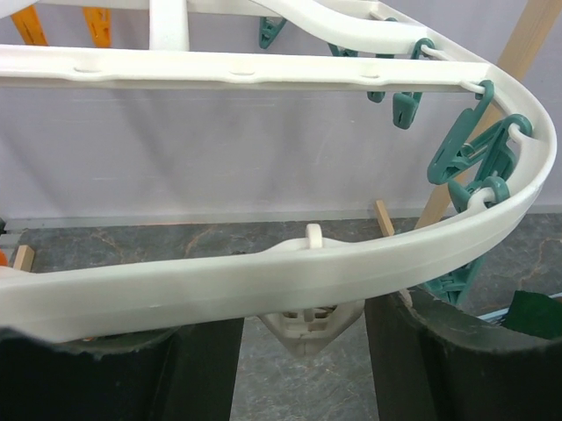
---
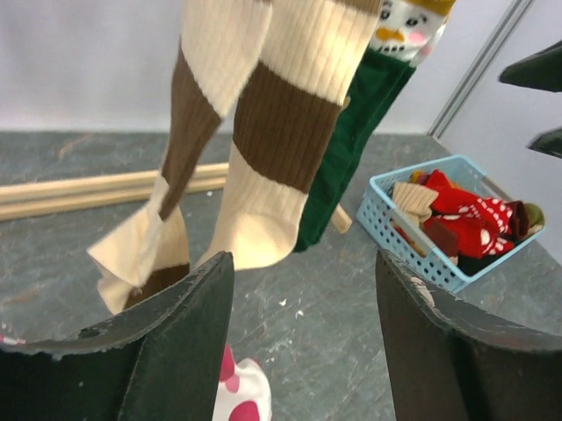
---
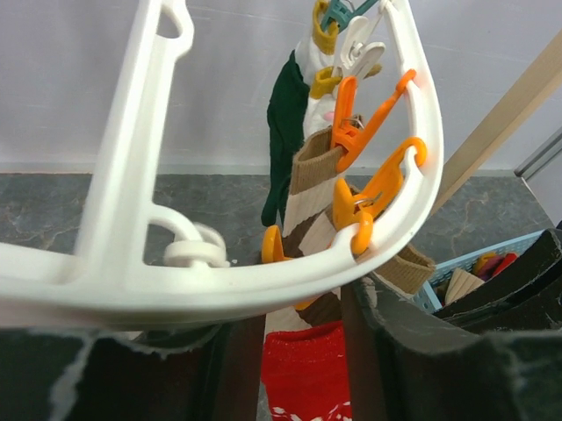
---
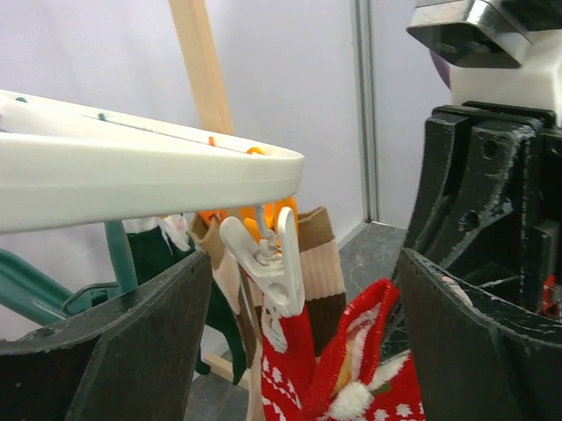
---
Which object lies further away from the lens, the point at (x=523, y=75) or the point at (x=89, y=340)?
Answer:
It's the point at (x=523, y=75).
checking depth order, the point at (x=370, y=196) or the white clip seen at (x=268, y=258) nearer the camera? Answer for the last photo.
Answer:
The white clip seen at (x=268, y=258), I think.
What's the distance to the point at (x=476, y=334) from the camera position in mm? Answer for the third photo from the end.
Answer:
The point at (x=476, y=334) sits about 68 mm away.
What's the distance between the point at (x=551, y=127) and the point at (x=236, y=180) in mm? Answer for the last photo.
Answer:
137 mm or so.
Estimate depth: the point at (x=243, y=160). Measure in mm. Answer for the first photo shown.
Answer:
It's about 606 mm away.
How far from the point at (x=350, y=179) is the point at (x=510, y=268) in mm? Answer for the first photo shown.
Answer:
My estimate is 315 mm.
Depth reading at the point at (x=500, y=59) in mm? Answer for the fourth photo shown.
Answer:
Roughly 157 mm from the viewpoint.
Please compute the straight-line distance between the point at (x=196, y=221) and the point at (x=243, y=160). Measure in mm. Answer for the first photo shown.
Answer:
That's roughly 152 mm.
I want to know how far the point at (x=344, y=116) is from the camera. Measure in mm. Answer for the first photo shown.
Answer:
545 mm, roughly.
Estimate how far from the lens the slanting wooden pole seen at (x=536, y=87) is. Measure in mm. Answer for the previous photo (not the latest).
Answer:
Depth: 270 mm.
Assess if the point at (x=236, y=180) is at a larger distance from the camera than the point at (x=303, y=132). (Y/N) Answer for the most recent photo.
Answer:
N
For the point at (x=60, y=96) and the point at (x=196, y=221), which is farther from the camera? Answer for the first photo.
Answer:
That would be the point at (x=196, y=221).
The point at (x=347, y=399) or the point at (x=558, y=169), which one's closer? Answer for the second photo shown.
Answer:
The point at (x=347, y=399) is in front.
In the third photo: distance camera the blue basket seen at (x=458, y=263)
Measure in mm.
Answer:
The camera is 500 mm from the blue basket seen at (x=458, y=263).
